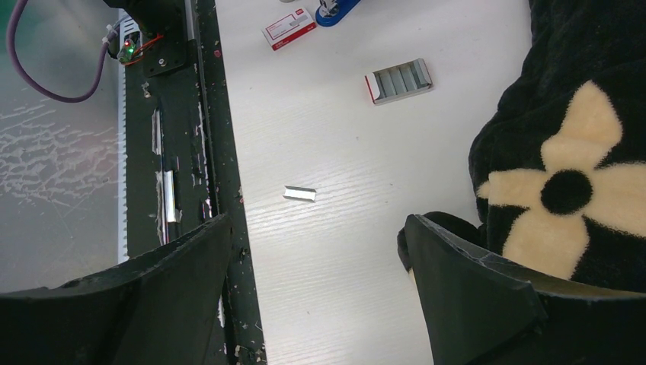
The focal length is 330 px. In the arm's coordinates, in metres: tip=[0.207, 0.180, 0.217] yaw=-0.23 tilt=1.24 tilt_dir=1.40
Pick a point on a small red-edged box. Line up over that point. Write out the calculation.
Small red-edged box: at (297, 23)
Where the gripper would land: (355, 266)
Error right in the picture ≈ -0.066 m
Error up in the picture ≈ 0.327 m
Picture right, in the arm's axes = (cos(yaw), sin(yaw)) = (cos(-0.23), sin(-0.23)) = (0.974, -0.228)
Picture up, in the arm's axes = (-sin(yaw), cos(yaw)) = (0.228, 0.974)
Move = error right × picture right + error up × picture up = -0.066 × (0.974, -0.228) + 0.327 × (0.228, 0.974) = (0.010, 0.334) m
New position = tip + move = (0.207, 0.180) + (0.010, 0.334) = (0.217, 0.514) m
Length of the move = √(0.010² + 0.334²) = 0.334 m
Lined up before moving (within 0.02 m)? 0.334 ≥ 0.02, so no
